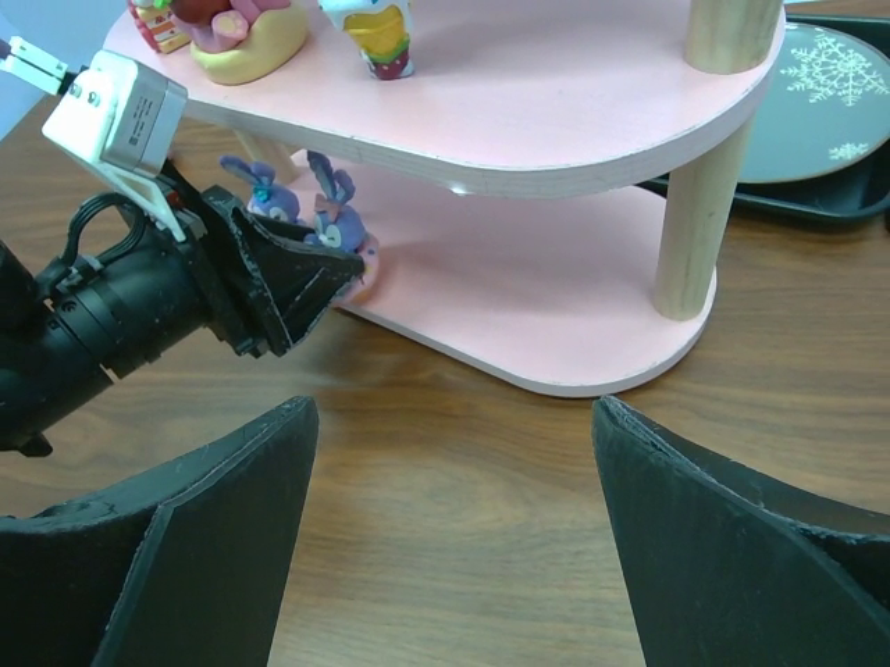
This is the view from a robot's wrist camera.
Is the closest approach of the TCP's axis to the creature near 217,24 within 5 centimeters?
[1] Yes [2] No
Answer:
[2]
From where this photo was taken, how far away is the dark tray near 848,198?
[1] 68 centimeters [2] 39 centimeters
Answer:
[2]
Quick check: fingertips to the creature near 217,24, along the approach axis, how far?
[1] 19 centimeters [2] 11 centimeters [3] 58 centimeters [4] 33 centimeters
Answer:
[1]
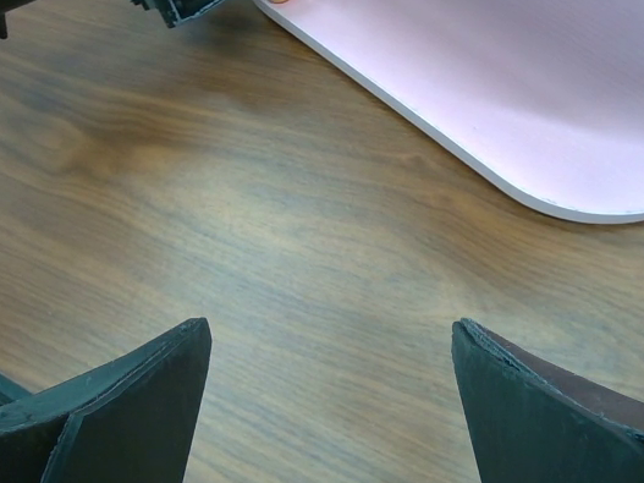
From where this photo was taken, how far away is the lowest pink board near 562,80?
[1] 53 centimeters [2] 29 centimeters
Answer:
[2]
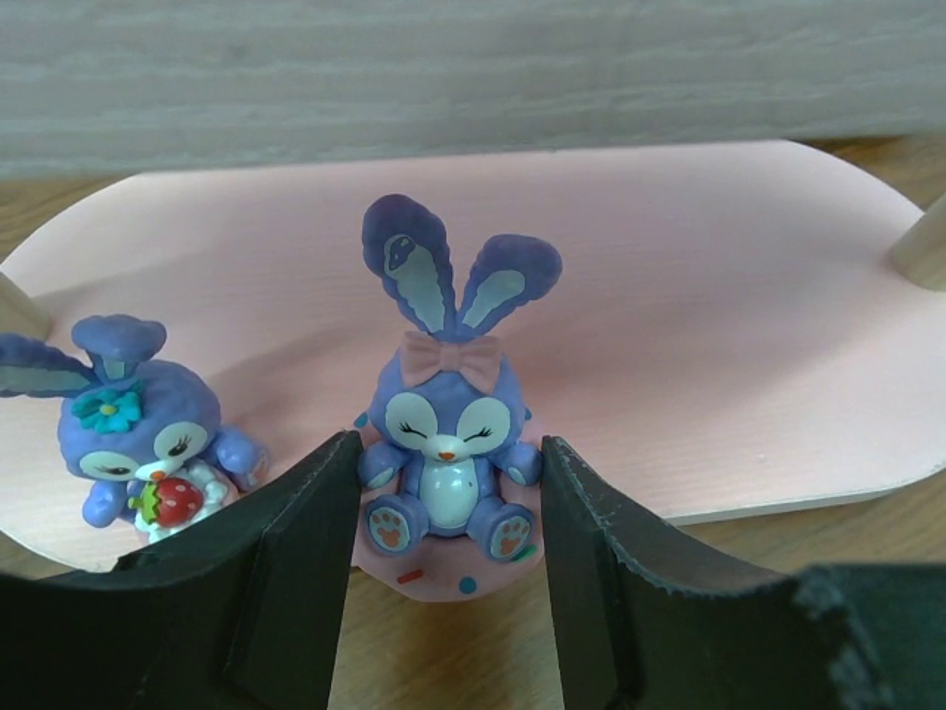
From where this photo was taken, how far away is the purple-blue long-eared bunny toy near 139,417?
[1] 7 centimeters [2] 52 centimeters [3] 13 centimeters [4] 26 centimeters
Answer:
[3]
